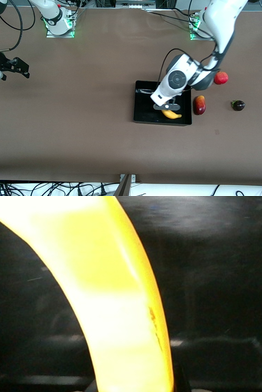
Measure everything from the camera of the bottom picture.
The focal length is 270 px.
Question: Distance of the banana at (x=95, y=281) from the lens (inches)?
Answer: About 3.5 inches.

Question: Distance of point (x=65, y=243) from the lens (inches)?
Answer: About 3.4 inches.

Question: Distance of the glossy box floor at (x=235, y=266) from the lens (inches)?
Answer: About 9.0 inches.

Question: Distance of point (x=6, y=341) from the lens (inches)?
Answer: About 10.8 inches.

